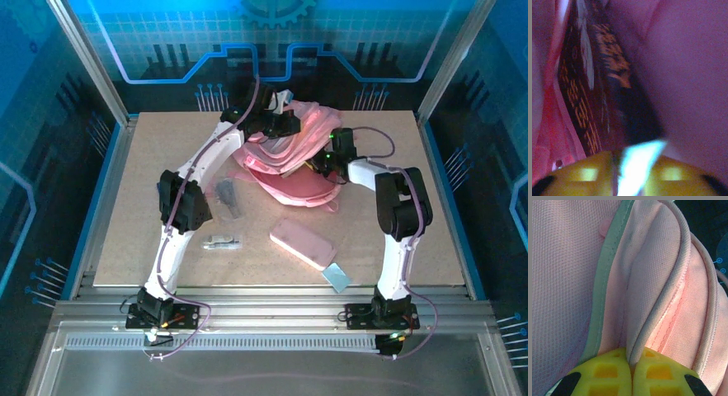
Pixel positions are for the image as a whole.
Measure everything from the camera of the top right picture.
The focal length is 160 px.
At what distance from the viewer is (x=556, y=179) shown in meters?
0.059

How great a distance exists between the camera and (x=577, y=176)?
67mm

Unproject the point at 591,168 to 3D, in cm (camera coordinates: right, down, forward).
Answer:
(-1.7, 3.1, 7.1)

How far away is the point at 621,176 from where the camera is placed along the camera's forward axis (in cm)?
8.4

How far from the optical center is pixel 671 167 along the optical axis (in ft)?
0.232

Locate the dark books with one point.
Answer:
(578, 102)

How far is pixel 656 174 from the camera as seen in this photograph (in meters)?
0.070

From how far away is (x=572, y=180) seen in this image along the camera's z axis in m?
0.060

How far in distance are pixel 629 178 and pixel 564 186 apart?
0.038m

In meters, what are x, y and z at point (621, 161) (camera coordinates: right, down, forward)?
(-0.004, 0.032, 0.081)

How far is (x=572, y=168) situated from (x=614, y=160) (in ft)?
0.076

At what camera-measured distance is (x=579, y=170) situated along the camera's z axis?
69 millimetres

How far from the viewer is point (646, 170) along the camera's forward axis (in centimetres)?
6.7
